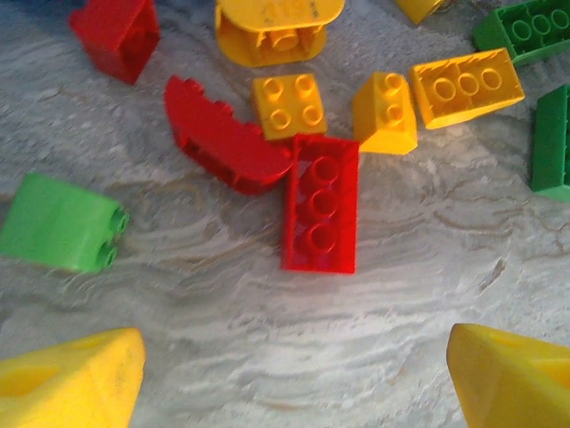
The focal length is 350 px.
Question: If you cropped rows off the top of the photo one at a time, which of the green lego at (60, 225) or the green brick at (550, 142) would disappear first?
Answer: the green brick

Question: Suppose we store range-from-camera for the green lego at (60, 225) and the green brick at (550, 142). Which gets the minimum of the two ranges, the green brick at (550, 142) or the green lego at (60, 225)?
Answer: the green lego

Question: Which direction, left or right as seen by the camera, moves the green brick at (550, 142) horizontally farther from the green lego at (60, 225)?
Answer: right

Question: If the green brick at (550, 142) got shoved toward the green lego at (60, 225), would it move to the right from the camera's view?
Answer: no

